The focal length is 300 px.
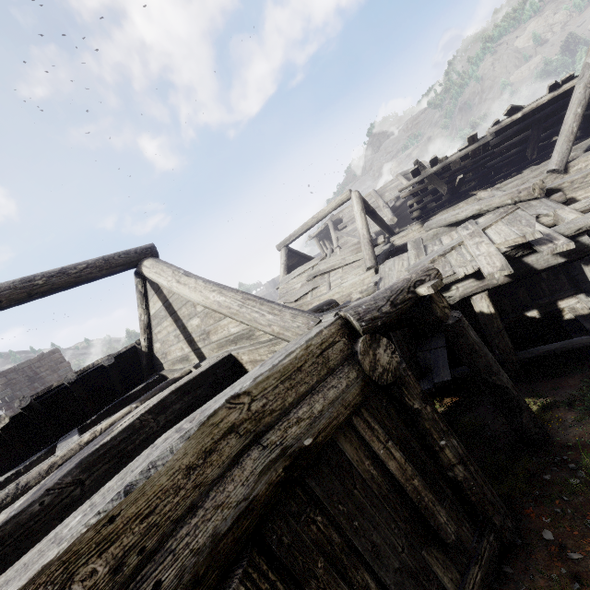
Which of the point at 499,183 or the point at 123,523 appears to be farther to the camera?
the point at 499,183

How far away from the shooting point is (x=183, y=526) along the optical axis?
183 cm

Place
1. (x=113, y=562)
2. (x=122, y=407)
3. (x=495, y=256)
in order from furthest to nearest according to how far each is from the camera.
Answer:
(x=122, y=407) > (x=495, y=256) > (x=113, y=562)

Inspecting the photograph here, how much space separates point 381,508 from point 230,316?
2818mm

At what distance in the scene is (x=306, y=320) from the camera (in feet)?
11.1

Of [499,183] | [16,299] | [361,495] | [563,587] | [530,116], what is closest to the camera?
[361,495]

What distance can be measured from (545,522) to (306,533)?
3419mm

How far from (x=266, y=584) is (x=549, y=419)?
5.83 metres

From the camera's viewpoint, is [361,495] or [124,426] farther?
[124,426]

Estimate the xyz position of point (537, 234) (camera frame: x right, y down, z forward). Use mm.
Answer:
(4696, -1167, 5703)

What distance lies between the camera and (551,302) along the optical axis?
8547mm

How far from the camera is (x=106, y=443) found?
350cm

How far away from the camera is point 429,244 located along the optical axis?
30.6 ft

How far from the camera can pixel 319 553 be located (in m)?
2.25

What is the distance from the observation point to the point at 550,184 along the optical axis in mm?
8070

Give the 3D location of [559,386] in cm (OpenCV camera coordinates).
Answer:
(551, 191, 615)

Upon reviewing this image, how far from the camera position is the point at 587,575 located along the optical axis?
2953 mm

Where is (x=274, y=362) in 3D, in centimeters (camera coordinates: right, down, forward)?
(-18, 60, 259)

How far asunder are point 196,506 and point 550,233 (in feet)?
25.7

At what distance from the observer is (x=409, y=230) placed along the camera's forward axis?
50.7 ft

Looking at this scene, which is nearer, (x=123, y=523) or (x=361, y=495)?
(x=123, y=523)

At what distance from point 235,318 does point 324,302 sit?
2.61m

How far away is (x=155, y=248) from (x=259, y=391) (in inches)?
212
